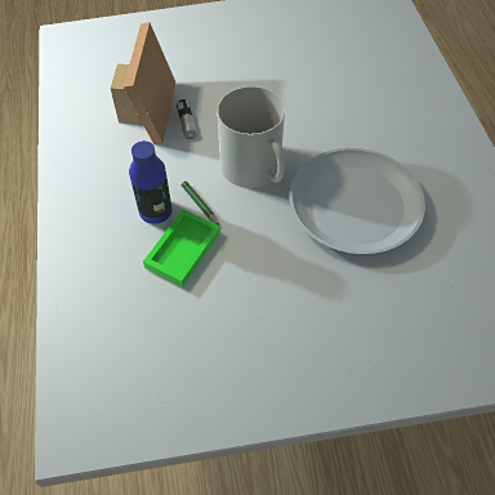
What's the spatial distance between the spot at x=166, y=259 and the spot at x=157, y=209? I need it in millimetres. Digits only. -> 73
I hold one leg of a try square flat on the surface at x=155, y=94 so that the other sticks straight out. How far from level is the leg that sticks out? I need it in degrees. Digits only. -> 14
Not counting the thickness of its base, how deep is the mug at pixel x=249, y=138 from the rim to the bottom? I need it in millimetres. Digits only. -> 106
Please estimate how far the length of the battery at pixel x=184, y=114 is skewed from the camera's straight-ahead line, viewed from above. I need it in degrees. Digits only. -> 14
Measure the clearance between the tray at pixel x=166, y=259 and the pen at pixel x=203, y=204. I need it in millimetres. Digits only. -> 6
